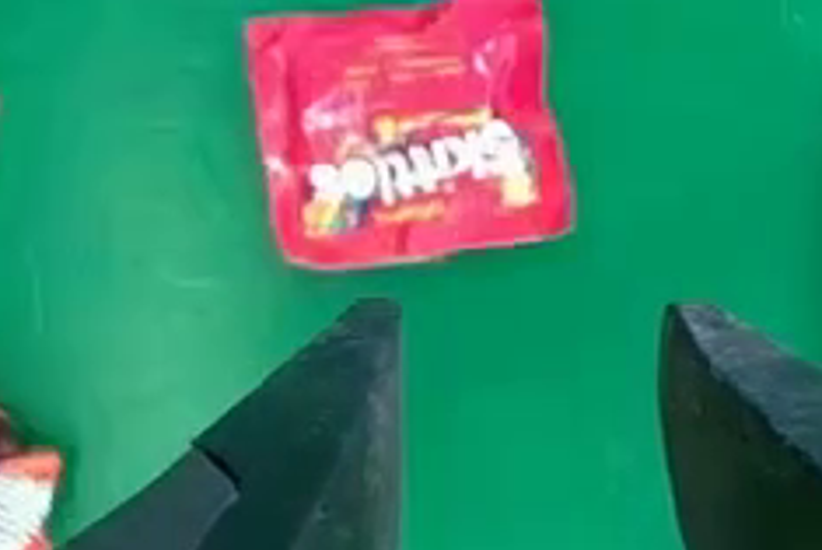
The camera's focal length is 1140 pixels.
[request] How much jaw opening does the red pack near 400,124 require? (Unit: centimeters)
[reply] approximately 8.0 centimetres
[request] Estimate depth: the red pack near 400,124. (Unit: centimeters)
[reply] approximately 31.1 centimetres
